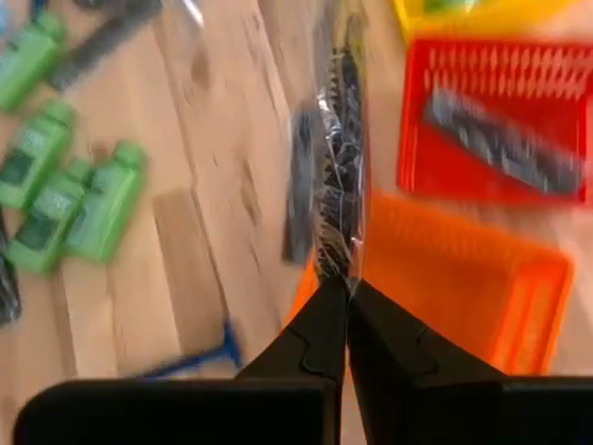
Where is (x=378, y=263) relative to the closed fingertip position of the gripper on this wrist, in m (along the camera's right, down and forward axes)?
(0.048, 0.013, 0.192)

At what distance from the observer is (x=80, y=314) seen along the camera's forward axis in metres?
0.341

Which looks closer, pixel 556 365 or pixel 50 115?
pixel 556 365

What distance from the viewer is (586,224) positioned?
28.3cm

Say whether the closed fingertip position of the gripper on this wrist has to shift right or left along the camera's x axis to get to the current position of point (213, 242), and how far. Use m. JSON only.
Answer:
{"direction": "left", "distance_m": 0.083}

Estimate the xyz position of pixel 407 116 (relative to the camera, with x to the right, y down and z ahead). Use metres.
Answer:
(0.077, -0.074, 0.276)

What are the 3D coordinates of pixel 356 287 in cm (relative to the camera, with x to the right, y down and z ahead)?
(1.5, 1.6, 9.6)

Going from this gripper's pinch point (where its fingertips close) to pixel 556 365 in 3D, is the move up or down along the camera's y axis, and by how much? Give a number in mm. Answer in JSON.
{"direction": "down", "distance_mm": 81}

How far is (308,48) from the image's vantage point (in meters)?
0.351

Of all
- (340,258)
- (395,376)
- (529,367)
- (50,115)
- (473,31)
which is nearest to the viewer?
(395,376)

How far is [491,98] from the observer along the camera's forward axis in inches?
11.35

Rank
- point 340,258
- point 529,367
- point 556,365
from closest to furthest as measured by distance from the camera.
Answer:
1. point 340,258
2. point 529,367
3. point 556,365

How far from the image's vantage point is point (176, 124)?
1.158 ft

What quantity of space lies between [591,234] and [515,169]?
7.5cm

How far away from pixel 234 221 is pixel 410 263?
0.146m

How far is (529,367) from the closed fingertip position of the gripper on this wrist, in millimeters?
188

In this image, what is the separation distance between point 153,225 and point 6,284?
0.137 m

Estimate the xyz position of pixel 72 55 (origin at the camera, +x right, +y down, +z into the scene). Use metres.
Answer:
(-0.209, -0.156, 0.377)

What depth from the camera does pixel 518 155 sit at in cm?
27.7

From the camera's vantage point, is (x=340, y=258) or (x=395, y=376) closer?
(x=395, y=376)

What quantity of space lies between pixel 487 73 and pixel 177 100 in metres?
0.253

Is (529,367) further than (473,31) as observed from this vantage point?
No

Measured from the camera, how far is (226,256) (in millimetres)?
332

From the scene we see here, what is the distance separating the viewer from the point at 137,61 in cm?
36.9

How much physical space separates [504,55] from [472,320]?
0.186 meters

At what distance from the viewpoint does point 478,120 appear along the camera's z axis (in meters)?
0.278

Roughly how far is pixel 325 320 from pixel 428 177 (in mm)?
247
